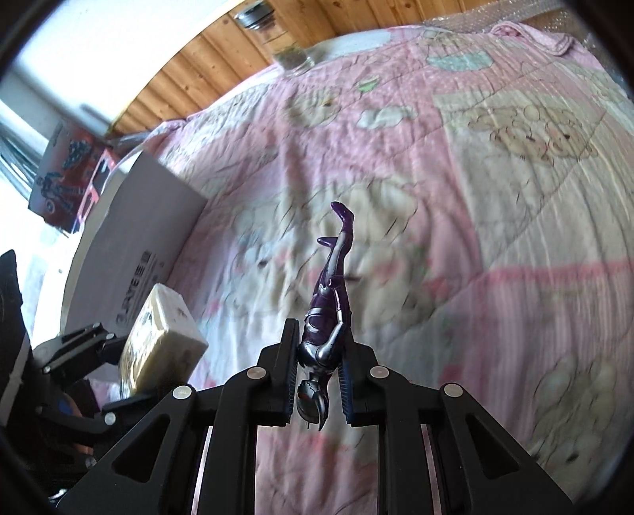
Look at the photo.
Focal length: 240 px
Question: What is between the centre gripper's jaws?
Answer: A shiny purple figurine

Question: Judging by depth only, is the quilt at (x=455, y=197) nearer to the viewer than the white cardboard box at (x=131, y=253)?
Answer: yes

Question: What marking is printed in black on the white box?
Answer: Barcode

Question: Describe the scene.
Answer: A black gripper holds a shiny purple figurine upside down above a pastel quilt with cartoon animals. To the left, another black gripper is by a small cream packet, near a white cardboard box. Wooden panelling and a pale wall are in the background.

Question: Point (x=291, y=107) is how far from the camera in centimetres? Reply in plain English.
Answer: 31.7 centimetres or so.

